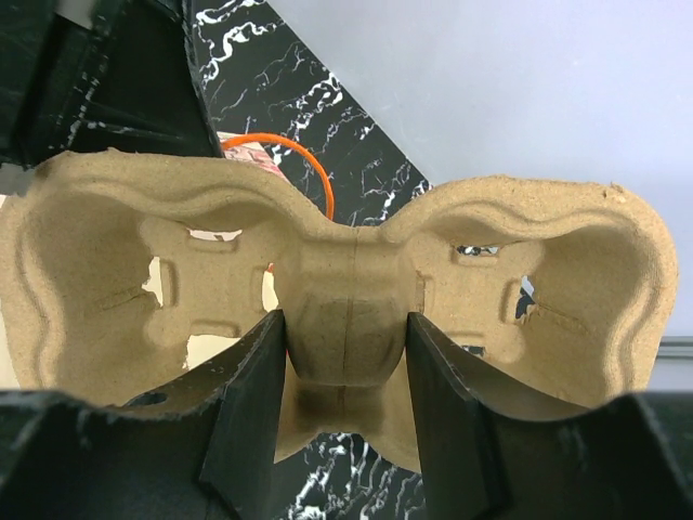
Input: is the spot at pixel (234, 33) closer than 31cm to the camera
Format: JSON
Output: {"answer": false}
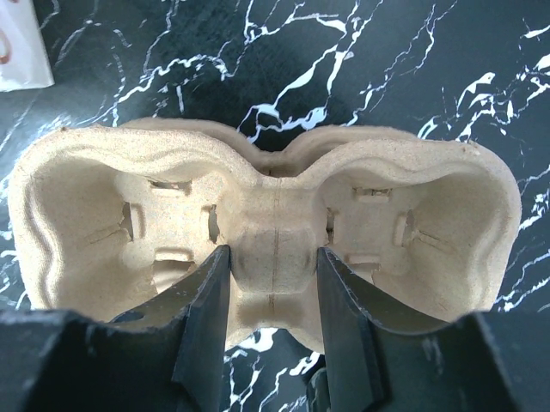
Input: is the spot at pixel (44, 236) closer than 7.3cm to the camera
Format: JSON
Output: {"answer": false}
